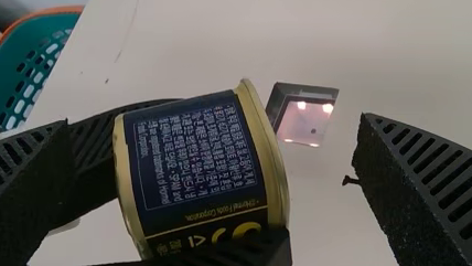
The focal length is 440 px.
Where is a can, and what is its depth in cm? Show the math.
Pixel: (202, 178)
Opposite edges: (118, 189), (278, 149)
Size in pixels = sqrt((278 - 118)**2 + (189 - 149)**2) = 165 px
Real size ~ 4.9 cm
Depth = focal length * real size / size in pixels = 440 * 4.9 / 165 = 13.1 cm
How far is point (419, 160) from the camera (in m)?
0.095
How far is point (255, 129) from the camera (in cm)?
13.3
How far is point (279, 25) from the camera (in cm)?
40.8
